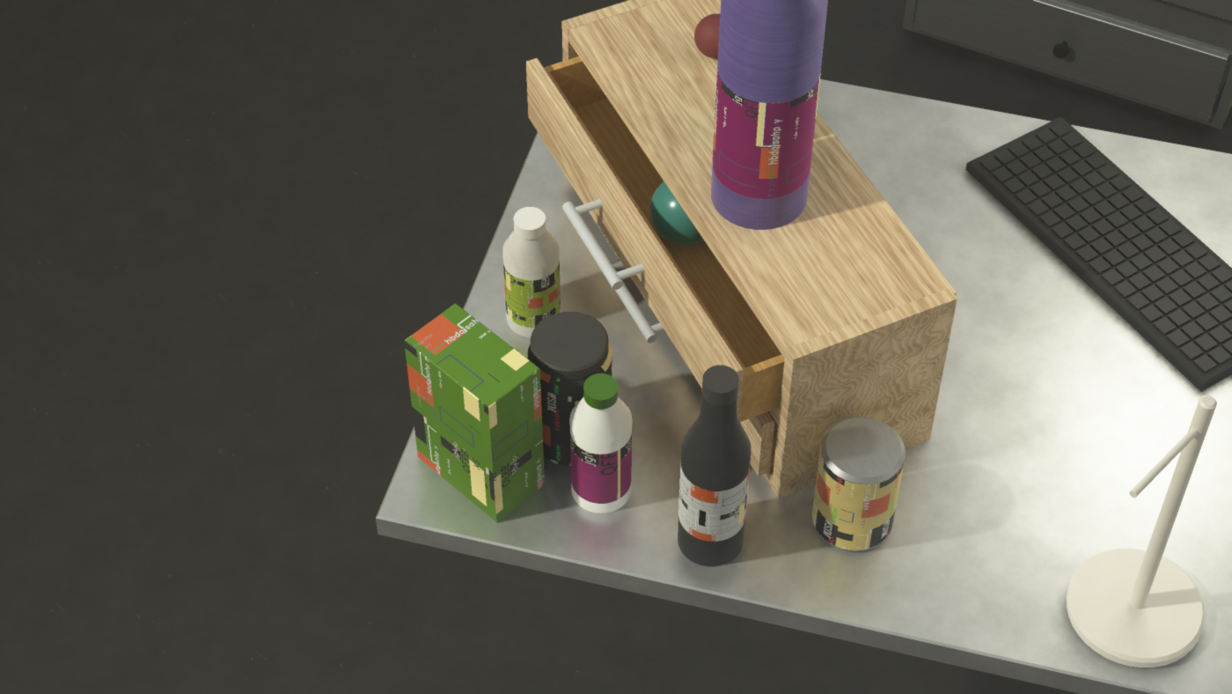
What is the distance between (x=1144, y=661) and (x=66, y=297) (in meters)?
2.069

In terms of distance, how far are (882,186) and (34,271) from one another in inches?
67.15

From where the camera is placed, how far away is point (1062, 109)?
361.4cm

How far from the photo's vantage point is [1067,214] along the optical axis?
2127 mm

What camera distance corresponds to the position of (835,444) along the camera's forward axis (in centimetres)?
181.9

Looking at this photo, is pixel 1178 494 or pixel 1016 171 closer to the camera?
pixel 1178 494

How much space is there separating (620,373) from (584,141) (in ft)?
0.753

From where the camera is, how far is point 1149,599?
6.005ft

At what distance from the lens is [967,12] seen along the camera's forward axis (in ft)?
11.946

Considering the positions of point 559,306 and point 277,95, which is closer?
point 559,306

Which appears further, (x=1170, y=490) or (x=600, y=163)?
(x=600, y=163)

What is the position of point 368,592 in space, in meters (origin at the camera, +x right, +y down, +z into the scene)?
(-0.355, 0.351, 2.969)

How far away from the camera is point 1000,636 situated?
182.2 centimetres

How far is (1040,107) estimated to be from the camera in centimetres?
361.7

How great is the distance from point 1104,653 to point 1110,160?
60.6 centimetres

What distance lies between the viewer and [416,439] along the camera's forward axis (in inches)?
75.72

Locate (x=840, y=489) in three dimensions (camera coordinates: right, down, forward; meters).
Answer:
(0.197, 0.124, 1.813)
